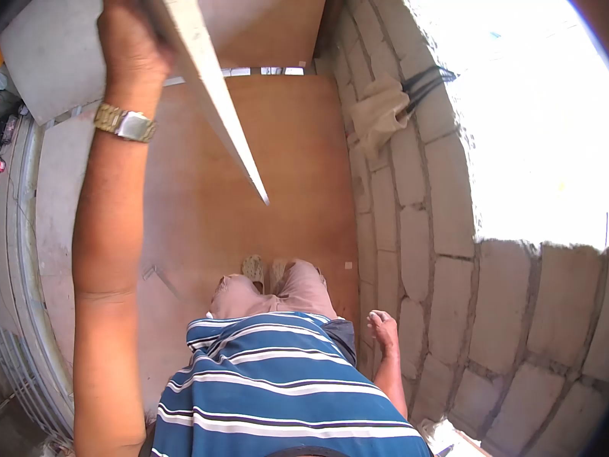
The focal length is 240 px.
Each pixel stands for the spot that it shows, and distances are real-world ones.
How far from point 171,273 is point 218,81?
1277 mm

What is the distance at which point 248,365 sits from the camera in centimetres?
27.1

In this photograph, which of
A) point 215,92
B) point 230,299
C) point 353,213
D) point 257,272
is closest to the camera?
point 215,92

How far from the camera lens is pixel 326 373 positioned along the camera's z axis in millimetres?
260

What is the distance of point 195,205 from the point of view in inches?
46.79

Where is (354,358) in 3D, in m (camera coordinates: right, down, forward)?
(0.133, 0.330, 0.527)

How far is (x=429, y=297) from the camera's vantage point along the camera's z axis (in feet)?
2.645

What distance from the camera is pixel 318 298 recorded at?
0.650m

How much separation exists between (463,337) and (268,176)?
1268 mm

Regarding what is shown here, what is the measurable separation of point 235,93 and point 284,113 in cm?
34.8

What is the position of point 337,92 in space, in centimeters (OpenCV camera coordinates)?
(24.1, -93.9, 141.9)

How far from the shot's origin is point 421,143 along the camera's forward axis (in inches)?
30.95

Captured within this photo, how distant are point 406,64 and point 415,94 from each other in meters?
0.186

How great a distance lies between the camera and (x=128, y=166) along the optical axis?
0.156m

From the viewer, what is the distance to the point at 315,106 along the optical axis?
1.365m

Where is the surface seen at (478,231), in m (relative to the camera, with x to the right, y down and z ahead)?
(0.539, 0.002, 0.577)

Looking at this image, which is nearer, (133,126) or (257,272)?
(133,126)

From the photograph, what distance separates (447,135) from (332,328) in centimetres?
72.1

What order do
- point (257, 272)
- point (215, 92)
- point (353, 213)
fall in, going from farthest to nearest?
point (353, 213) > point (257, 272) > point (215, 92)

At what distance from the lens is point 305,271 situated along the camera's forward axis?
0.787 metres

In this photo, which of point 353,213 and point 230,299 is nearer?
point 230,299

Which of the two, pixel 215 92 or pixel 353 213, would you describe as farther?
pixel 353 213

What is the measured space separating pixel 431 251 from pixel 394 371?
502mm
